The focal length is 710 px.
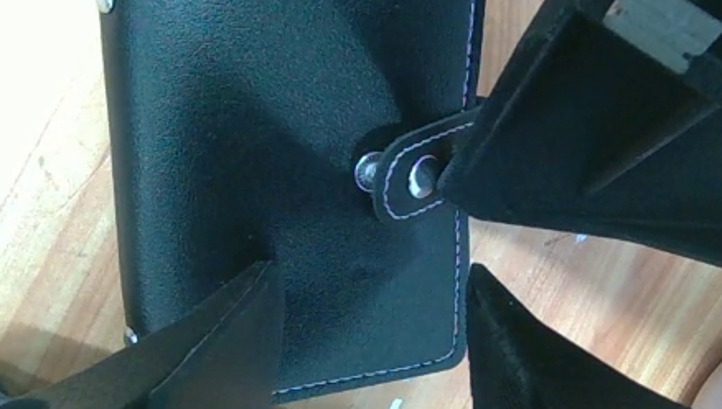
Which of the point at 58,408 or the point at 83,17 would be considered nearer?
the point at 58,408

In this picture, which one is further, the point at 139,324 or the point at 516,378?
the point at 139,324

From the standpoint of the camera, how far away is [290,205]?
15.2 cm

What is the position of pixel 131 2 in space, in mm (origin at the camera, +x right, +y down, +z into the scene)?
(-42, -37, 130)

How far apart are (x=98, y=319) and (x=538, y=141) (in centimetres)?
10.7

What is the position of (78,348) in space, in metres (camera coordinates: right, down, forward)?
(-0.065, 0.033, 0.166)

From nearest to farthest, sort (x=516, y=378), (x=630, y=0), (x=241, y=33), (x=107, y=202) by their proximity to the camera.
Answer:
(x=630, y=0) → (x=516, y=378) → (x=241, y=33) → (x=107, y=202)

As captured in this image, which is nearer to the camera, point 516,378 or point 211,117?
point 516,378

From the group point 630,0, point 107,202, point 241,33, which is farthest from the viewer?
point 107,202

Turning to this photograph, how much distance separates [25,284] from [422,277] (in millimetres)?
89

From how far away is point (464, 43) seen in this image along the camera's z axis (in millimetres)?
158

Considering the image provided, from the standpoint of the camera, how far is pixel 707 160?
10.5cm

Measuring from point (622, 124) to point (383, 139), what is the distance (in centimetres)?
5.9

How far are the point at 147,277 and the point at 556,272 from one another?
4.29 inches

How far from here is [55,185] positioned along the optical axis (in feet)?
0.512

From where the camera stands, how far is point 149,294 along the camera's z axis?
148 mm

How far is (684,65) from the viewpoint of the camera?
0.070m

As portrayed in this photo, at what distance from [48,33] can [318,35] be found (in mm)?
56

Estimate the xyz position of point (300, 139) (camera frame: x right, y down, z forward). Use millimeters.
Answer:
(-12, -14, 149)

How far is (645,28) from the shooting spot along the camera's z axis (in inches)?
2.62

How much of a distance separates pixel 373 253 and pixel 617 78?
0.075 metres

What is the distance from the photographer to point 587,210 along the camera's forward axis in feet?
0.422

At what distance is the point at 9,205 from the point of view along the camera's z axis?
0.155m
